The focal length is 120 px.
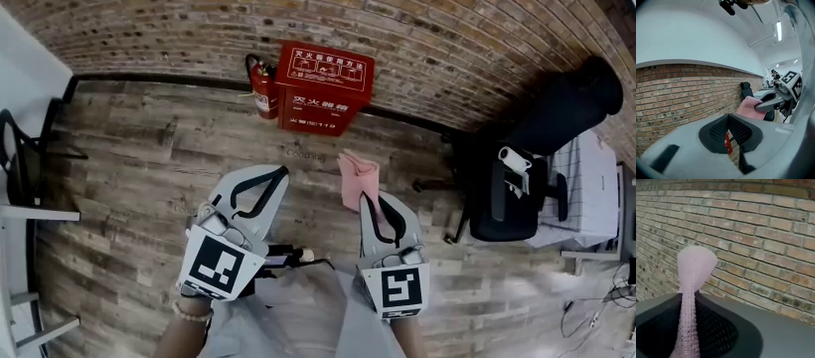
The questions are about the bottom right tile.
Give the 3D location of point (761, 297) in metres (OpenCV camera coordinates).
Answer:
(0.193, 0.159, 0.703)

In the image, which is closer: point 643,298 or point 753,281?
point 753,281

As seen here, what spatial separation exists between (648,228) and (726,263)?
81.5cm

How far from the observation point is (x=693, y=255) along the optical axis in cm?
12.8

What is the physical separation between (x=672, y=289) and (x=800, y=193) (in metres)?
1.044

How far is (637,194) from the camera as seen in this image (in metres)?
0.968

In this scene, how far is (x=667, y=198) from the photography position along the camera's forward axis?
816 millimetres

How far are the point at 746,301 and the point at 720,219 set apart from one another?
49.6 cm

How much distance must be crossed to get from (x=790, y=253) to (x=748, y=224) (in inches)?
10.27

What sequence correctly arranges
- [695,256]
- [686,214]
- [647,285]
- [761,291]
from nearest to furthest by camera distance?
[695,256]
[761,291]
[686,214]
[647,285]

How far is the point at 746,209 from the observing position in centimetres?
63.9

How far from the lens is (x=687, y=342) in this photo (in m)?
0.094

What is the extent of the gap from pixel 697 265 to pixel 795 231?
61.7cm

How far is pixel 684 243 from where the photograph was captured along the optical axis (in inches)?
32.48

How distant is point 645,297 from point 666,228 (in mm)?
769

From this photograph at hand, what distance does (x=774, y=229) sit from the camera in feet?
2.016

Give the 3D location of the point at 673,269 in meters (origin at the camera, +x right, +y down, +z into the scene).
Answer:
(-0.395, 0.022, 0.906)

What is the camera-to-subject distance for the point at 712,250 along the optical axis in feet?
2.484

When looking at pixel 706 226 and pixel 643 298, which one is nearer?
pixel 706 226

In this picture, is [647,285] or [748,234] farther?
[647,285]

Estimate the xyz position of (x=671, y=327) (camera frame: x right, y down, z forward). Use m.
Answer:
(-0.038, 0.046, 0.087)

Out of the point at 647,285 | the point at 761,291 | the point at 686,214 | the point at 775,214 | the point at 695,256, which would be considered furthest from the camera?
the point at 647,285

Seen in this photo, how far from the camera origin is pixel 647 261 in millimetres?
1021
